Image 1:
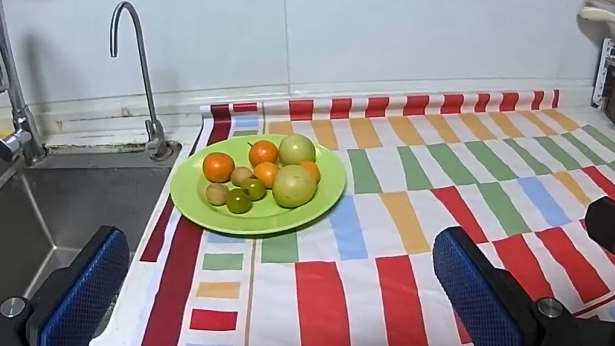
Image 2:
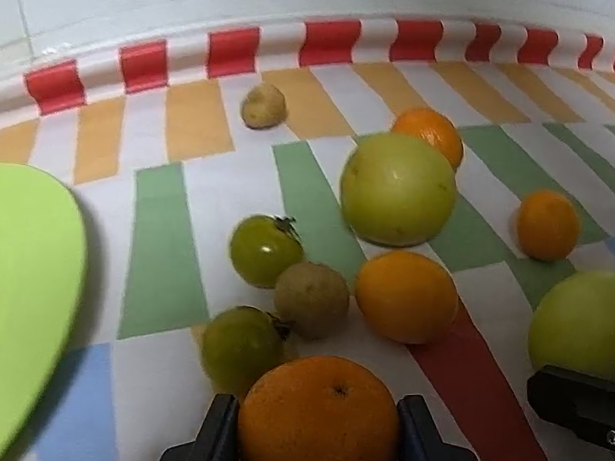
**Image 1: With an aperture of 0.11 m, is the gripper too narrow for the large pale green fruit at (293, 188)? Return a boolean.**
False

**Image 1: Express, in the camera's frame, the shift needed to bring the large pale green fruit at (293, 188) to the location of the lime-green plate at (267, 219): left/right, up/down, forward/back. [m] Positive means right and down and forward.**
[-0.029, 0.033, -0.006]

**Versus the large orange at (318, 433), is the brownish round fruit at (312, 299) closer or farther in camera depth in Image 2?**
farther

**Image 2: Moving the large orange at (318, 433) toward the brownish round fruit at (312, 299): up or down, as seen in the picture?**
up

